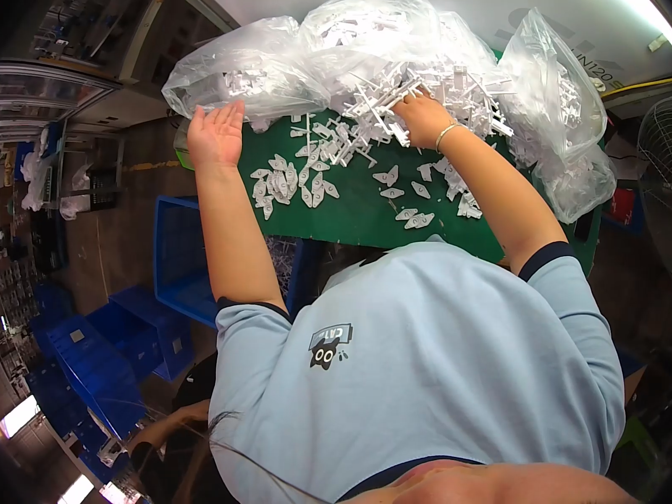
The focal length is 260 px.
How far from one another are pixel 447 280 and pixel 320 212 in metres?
0.42

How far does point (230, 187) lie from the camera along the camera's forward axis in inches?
13.01

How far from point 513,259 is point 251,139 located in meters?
0.64

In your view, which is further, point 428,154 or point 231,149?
point 428,154

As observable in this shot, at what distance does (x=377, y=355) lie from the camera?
21.2 cm

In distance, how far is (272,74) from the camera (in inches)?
15.47

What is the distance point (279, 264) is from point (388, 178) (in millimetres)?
774

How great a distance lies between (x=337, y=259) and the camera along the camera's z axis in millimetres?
1388

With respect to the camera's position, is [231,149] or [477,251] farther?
[477,251]

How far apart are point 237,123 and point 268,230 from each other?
1.089 ft

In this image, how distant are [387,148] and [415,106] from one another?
0.620 feet

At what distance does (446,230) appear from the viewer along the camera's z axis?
1.911 ft

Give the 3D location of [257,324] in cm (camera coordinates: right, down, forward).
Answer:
(-9.8, 8.9, 30.1)

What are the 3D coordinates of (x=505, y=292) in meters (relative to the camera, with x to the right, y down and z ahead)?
(0.160, 0.040, 0.205)

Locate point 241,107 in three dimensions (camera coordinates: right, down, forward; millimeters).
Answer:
(-155, -232, 351)

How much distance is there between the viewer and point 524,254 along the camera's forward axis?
0.853 ft

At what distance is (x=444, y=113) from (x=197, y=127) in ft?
1.27

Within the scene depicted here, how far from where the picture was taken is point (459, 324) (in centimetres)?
20.7

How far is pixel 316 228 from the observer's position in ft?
2.06

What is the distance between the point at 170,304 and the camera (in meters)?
1.10
